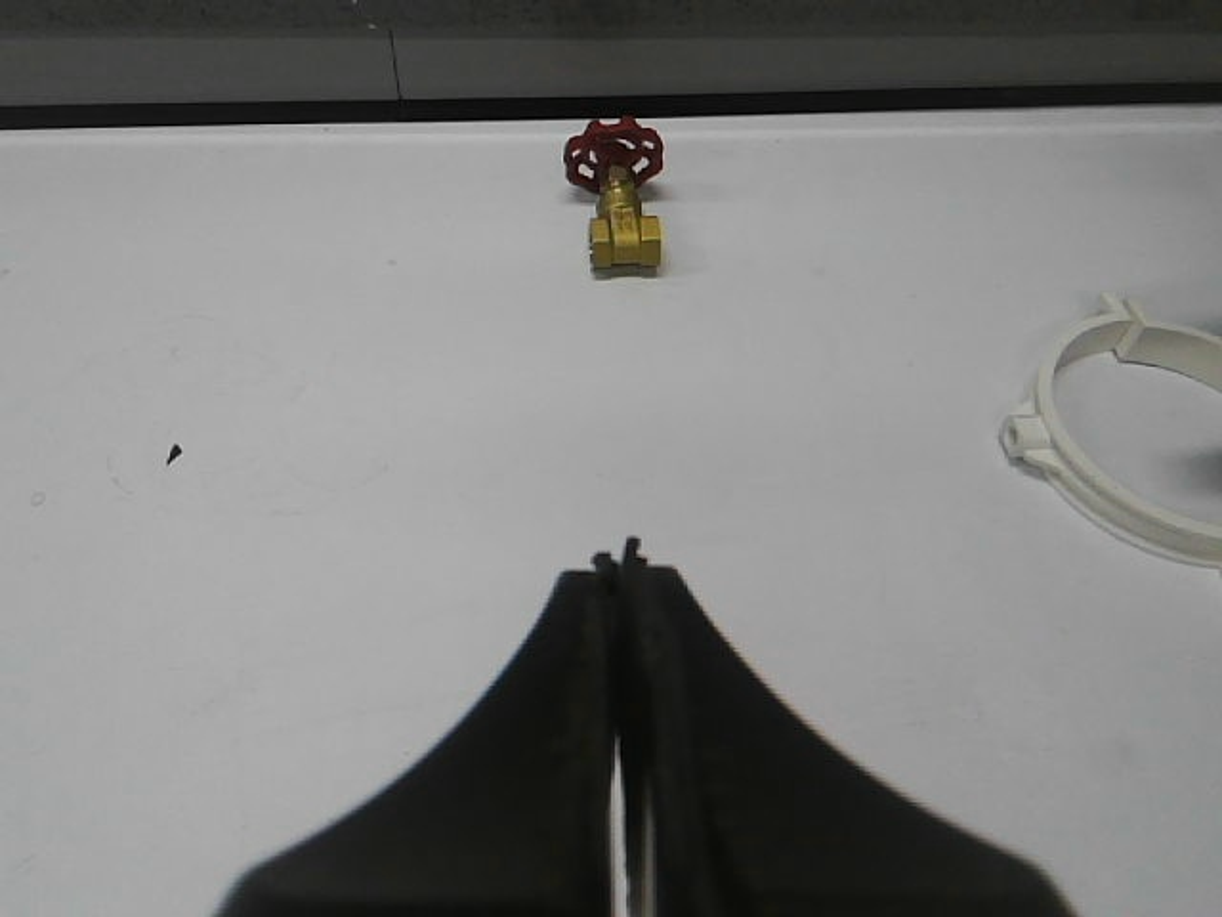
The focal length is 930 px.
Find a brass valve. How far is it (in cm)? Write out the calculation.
Position in the image: (613, 157)
Edges: (613, 123), (613, 266)
Apparent span = 266 - 123 = 143 px
True span ≈ 7.4 cm
Depth = focal length × true span / apparent span = 930 × 7.4 / 143 = 48.1 cm
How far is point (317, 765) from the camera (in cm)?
31.1
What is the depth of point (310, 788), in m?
0.31
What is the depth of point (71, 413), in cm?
40.0
